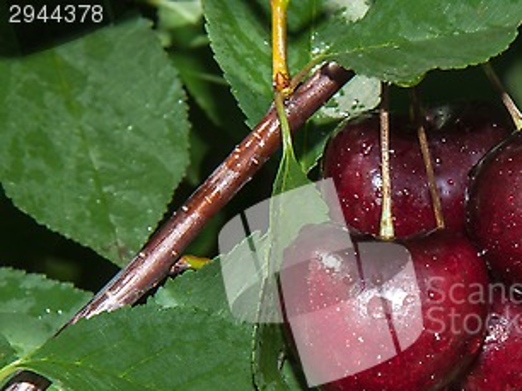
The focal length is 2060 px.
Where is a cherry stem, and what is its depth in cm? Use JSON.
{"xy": [386, 168], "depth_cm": 25.3}
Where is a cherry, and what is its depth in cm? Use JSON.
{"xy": [382, 315], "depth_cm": 24.1}
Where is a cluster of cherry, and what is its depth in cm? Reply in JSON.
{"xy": [464, 260], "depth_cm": 24.7}
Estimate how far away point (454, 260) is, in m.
0.245
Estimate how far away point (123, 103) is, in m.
0.300
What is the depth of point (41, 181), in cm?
29.0
